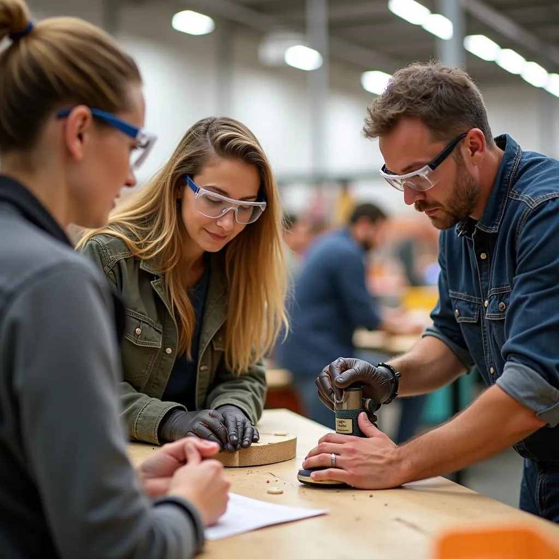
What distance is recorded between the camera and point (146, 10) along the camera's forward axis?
906cm

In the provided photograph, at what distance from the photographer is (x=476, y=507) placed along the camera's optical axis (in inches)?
60.5

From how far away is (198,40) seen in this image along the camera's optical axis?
31.3 feet

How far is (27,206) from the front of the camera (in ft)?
3.40

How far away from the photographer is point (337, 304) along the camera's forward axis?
485cm

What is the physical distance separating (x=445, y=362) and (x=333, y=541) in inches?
39.7

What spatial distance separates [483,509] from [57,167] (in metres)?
1.09

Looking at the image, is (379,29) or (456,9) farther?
(379,29)

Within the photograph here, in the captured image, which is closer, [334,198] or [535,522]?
[535,522]

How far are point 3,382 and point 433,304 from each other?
6557mm

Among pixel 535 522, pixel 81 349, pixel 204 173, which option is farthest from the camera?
pixel 204 173

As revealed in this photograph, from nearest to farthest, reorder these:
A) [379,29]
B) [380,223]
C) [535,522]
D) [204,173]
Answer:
[535,522]
[204,173]
[380,223]
[379,29]

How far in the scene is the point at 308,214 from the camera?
767cm

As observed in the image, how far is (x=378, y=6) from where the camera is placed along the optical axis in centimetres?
839

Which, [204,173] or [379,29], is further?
[379,29]

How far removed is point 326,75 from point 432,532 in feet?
26.9

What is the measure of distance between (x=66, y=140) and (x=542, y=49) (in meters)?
7.51

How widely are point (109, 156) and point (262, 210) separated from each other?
1.02 m

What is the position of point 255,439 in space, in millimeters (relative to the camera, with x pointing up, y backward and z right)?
(-418, -1887, -62)

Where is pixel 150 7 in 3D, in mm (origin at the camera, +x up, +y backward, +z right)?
(3426, -9109, -1619)

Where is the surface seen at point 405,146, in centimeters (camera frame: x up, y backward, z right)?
(33, -182, 32)

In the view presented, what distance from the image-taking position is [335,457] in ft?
5.50

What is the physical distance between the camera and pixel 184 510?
114cm
